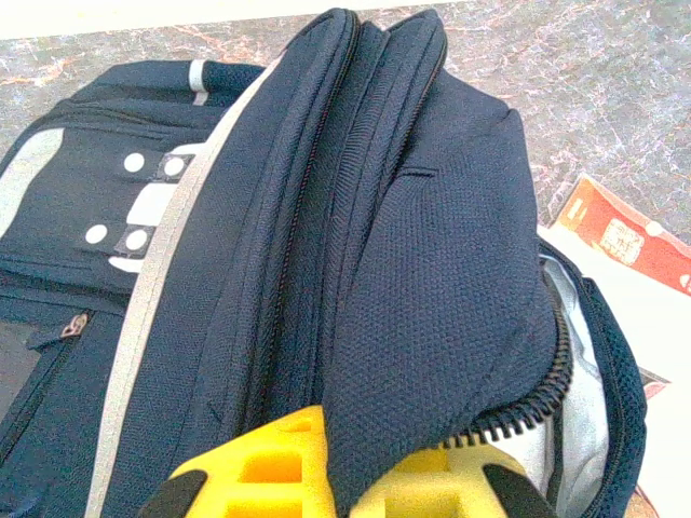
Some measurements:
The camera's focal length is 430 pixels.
Operator: I want to know how far the spot at pixel <404, 161> is from the camera. Measure in metres. Format: JSON
Robot: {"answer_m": 0.101}
Operator: the depth at the spot at pixel <300, 65>? Measure in metres. Format: JSON
Robot: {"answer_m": 0.129}
Operator: How far is it from the spot at pixel <300, 65> over to the spot at pixel <273, 137>? Measure in metres. Format: JSON
Robot: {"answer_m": 0.026}
Operator: Check whether the distance from the camera to the spot at pixel <686, 277> is below 0.77 metres. Format: JSON
Robot: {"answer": true}
Operator: Check if the spot at pixel <273, 137> is closer to camera than the spot at pixel <256, 400>. Format: JSON
Robot: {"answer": false}
Operator: Estimate, in the real 3D scene, the distance from the spot at pixel <256, 400> to the spot at pixel <404, 161>. Measure in metres. Format: JSON
Robot: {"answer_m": 0.067}
